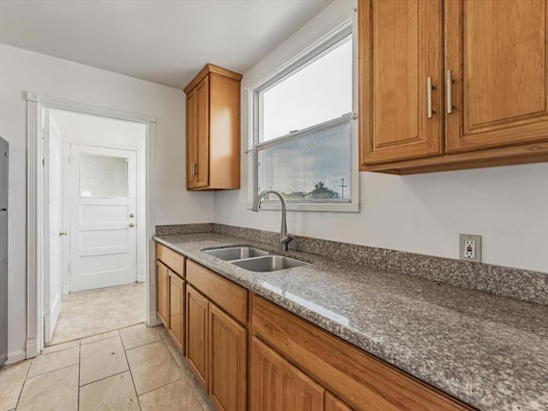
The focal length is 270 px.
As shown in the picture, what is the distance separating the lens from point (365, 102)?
3.78ft

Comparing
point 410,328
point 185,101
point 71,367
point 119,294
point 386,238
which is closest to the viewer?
point 410,328

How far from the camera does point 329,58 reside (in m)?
1.81

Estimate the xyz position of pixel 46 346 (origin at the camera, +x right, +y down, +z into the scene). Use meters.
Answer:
(-1.92, 1.18, 2.24)

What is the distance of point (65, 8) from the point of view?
5.46 feet

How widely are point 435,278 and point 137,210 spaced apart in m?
3.98

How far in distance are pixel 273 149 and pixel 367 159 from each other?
123 centimetres

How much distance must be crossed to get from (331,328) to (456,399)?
306 mm

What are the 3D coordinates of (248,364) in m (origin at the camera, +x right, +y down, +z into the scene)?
(-0.11, 0.71, 1.21)

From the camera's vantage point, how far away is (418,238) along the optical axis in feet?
4.18

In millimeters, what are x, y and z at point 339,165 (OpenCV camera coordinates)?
(404, -252, 1708)

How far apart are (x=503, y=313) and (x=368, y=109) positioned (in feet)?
2.76

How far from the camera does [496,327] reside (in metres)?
0.75

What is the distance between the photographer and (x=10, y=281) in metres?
2.04

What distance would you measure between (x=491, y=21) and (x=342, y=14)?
3.40 ft

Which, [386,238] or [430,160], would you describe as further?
[386,238]

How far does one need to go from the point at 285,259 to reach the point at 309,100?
3.71 feet

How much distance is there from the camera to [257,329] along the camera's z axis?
116cm

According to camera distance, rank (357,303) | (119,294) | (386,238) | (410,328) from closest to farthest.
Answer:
(410,328) < (357,303) < (386,238) < (119,294)

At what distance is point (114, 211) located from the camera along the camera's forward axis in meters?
3.86

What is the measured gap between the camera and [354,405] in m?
0.75

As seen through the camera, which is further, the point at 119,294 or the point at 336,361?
the point at 119,294

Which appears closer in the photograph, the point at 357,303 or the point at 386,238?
the point at 357,303
